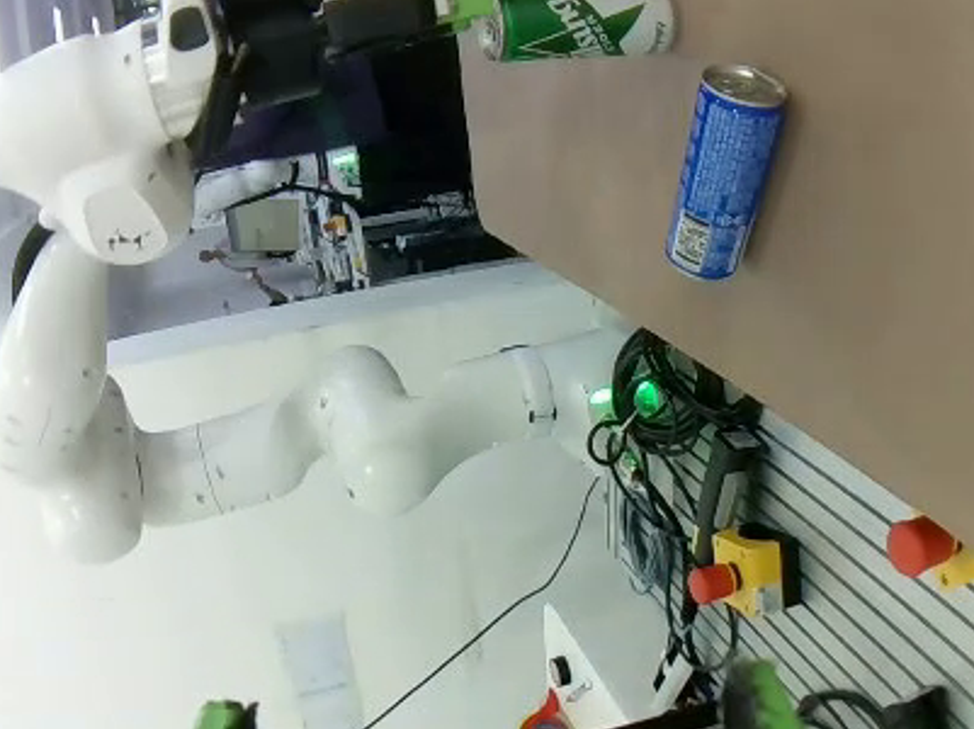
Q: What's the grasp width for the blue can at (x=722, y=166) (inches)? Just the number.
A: 2.0
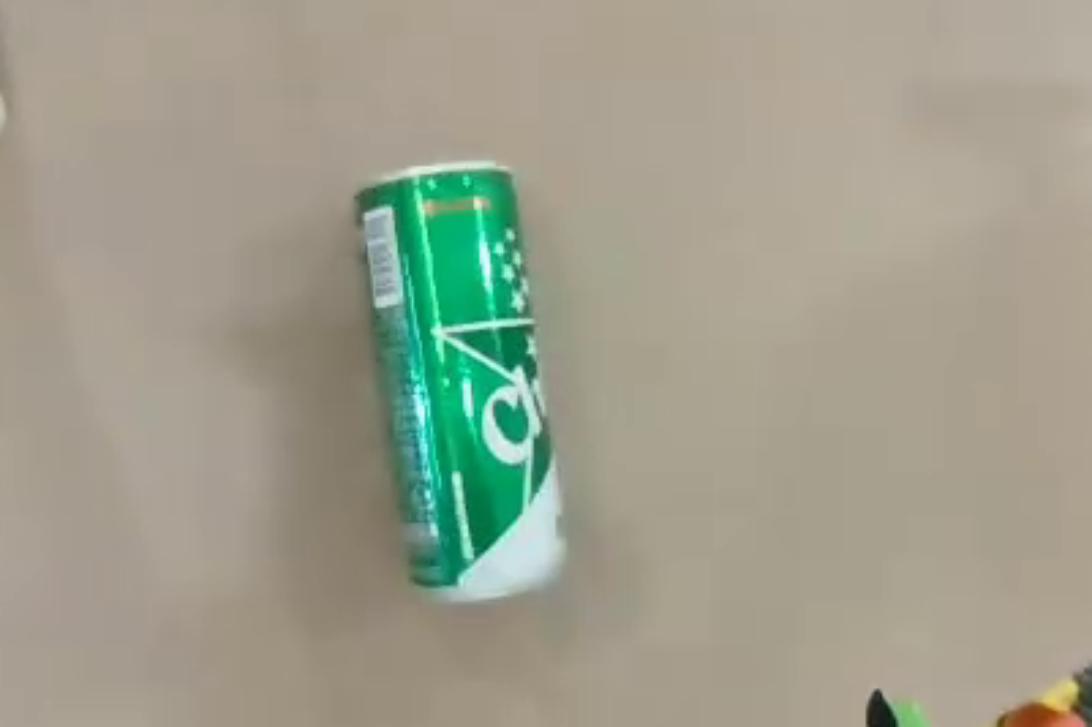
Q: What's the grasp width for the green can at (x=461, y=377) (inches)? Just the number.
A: 2.0
